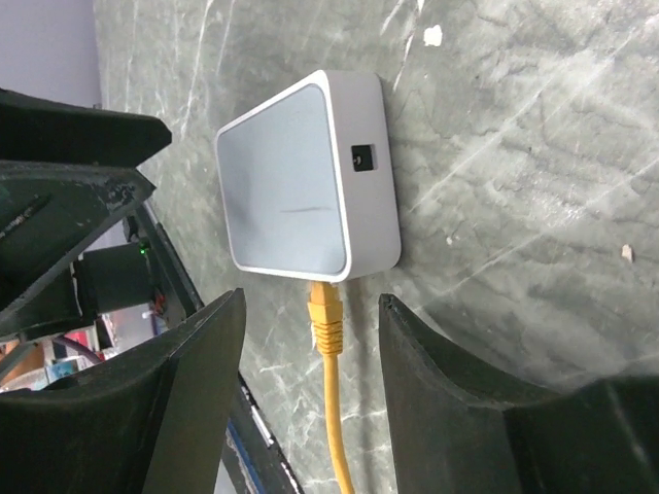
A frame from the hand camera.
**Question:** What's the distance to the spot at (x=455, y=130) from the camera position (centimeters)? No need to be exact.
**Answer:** 13cm, roughly.

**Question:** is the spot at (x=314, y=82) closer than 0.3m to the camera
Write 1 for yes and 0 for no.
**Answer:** 1

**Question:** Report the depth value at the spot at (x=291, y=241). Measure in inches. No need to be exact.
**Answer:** About 7in from the camera.

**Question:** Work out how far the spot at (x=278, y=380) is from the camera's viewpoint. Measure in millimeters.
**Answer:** Depth: 269mm.

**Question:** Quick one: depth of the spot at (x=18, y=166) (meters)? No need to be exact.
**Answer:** About 0.16m from the camera.

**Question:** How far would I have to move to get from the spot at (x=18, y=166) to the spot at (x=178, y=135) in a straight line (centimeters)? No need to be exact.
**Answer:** Best guess: 19cm.

